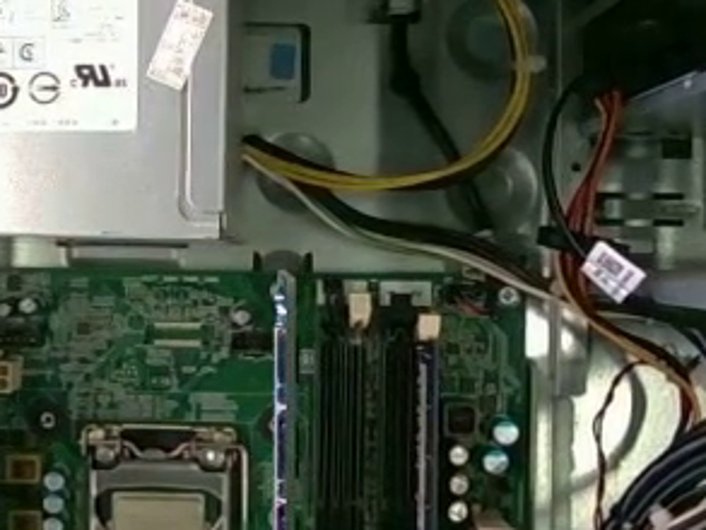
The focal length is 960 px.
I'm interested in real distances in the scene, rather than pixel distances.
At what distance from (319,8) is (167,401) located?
14.0cm

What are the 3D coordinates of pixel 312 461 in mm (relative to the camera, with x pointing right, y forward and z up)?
(-14, 306, -62)

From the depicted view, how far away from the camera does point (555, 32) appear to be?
1.060 ft

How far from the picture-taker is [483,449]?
314 millimetres

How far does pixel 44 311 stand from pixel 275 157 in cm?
9.1

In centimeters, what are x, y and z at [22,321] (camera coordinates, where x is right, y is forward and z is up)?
(-10.8, 30.2, -1.9)

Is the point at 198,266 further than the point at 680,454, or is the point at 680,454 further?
the point at 198,266

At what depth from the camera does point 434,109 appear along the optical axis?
0.325m

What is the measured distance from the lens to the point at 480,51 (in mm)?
326

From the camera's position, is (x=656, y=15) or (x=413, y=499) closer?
(x=656, y=15)

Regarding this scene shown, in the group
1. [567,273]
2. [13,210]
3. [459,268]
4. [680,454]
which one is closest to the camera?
[13,210]

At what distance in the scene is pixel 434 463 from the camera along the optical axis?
0.306 metres

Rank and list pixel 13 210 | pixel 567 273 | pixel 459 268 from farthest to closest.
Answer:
pixel 459 268, pixel 567 273, pixel 13 210

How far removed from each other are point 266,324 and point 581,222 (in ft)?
0.333

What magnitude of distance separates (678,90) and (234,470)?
171mm

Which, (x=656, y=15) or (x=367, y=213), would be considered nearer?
(x=656, y=15)

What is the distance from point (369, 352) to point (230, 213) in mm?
139

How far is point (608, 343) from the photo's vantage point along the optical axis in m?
0.329

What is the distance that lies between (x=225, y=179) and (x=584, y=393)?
0.643 ft

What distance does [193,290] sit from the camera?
30.8 cm

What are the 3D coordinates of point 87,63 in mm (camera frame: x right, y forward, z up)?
(-47, 166, 36)

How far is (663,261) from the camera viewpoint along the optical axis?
1.072 feet

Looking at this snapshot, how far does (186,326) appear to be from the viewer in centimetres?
30.8
